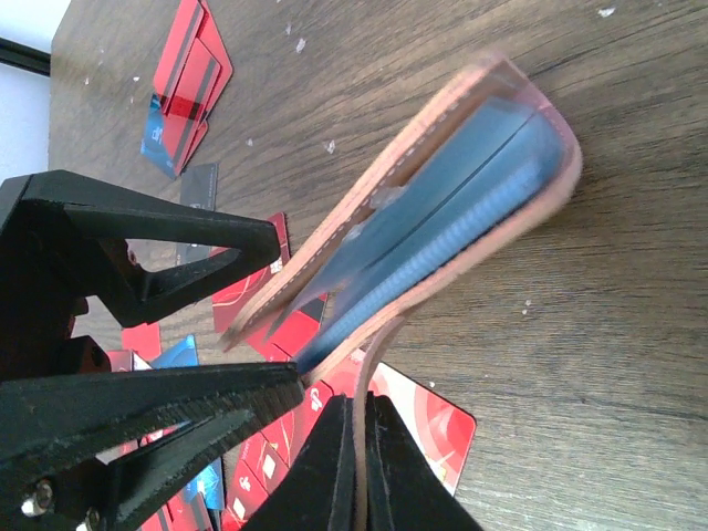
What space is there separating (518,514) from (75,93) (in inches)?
26.98

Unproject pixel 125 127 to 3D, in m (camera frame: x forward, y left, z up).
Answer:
(0.424, 0.224, 0.136)

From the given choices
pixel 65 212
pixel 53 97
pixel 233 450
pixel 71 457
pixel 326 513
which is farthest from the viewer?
pixel 53 97

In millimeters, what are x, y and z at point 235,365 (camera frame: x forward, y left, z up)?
(108, 29, -25)

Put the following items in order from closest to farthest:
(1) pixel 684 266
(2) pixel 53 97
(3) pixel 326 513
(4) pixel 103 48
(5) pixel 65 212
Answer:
(3) pixel 326 513 → (1) pixel 684 266 → (5) pixel 65 212 → (4) pixel 103 48 → (2) pixel 53 97

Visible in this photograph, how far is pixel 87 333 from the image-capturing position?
0.487 m

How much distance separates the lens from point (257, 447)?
0.241m

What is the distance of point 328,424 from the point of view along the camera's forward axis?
3.06 inches

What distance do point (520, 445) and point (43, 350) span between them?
156 mm

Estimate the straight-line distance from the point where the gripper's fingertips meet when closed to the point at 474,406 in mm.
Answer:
71

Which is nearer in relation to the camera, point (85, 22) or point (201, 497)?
point (201, 497)

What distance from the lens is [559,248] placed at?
0.437 feet

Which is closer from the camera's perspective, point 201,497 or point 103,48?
point 201,497

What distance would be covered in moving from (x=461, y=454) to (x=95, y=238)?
14.6 cm

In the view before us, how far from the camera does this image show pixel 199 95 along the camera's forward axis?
30.8cm

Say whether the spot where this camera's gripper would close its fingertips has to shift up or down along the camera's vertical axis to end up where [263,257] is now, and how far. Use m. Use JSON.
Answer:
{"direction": "up", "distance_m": 0.037}

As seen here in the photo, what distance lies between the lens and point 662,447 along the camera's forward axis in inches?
4.43

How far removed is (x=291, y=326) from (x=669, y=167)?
170mm

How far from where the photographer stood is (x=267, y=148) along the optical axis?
0.248 metres

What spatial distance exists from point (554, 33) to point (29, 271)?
0.591 feet

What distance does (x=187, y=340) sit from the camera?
1.010 ft

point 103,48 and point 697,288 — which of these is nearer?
point 697,288

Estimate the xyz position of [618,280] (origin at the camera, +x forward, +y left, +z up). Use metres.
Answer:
(0.121, -0.076, -0.004)

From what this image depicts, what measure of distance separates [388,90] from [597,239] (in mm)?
106

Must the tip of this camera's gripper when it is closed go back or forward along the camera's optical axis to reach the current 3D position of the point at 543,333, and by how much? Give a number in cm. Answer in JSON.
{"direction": "forward", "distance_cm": 4.0}

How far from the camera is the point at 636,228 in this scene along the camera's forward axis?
0.119 meters

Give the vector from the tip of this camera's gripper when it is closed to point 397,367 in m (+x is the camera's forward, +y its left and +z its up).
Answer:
(0.080, -0.017, -0.007)
